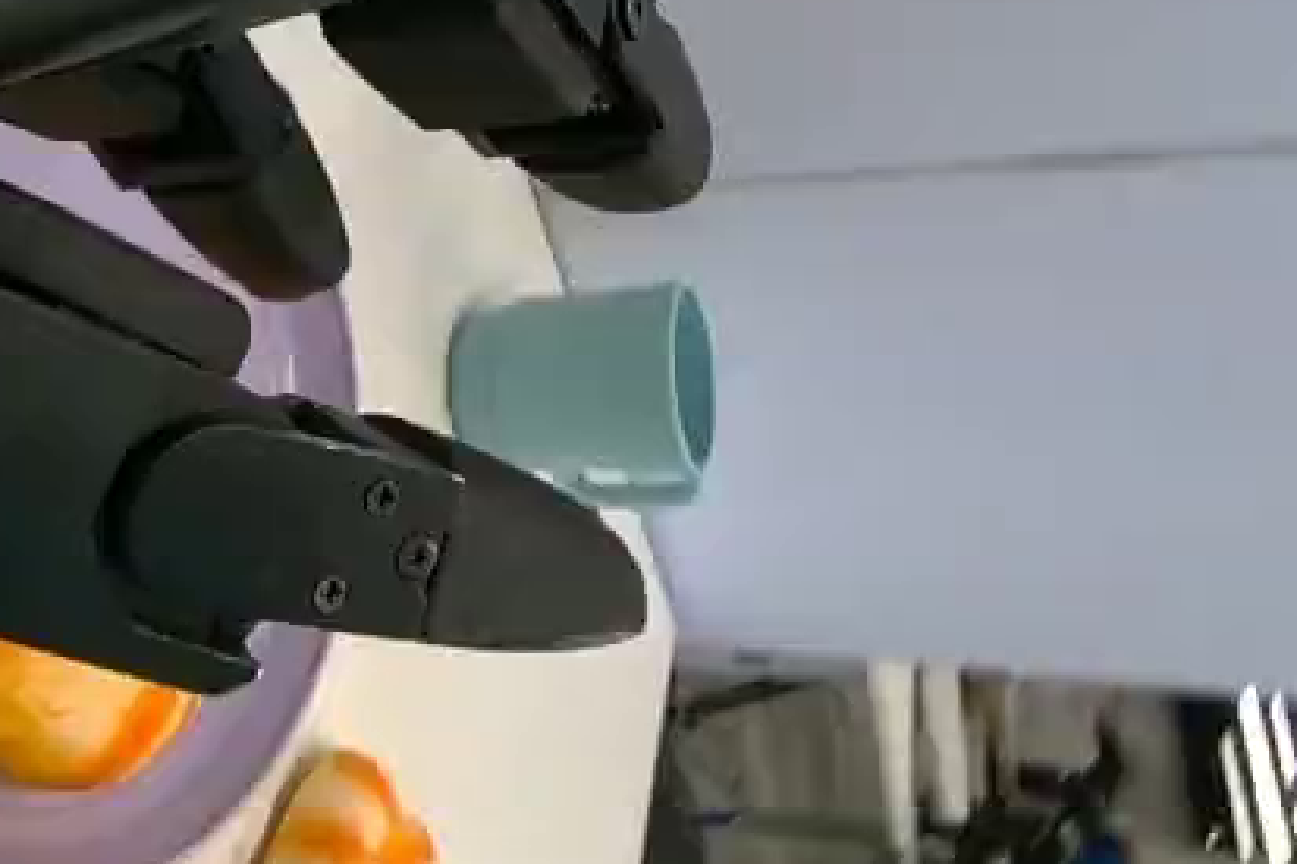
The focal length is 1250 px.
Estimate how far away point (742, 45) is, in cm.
50.6
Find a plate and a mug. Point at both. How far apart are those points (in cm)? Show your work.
Plate: pixel (92, 837), depth ≈ 27.1 cm
Mug: pixel (595, 391), depth ≈ 46.5 cm
Offset in the image plane ≈ 15.2 cm
Depth offset = 46.5 - 27.1 = 19.4 cm
Distance = √(offset in the image plane² + depth offset²) = √(15.2² + 19.4²) = 24.6 cm
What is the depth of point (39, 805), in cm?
26.6
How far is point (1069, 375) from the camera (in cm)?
56.2
